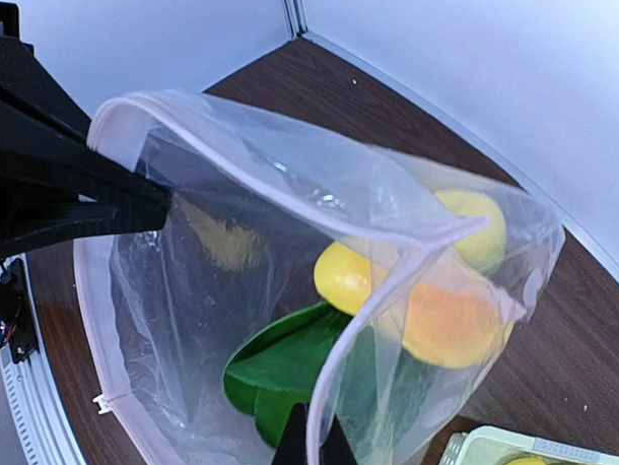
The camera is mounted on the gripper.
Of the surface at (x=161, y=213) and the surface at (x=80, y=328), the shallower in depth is the surface at (x=161, y=213).
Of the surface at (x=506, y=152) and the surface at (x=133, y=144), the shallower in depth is the surface at (x=133, y=144).
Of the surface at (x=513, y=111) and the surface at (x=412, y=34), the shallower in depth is the surface at (x=513, y=111).
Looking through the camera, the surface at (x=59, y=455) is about 32.5 cm away.
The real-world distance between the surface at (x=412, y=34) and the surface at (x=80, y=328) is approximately 65.6 cm.
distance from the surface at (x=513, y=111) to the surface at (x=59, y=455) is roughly 78.6 cm
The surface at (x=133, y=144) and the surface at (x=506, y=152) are 49.1 cm apart.
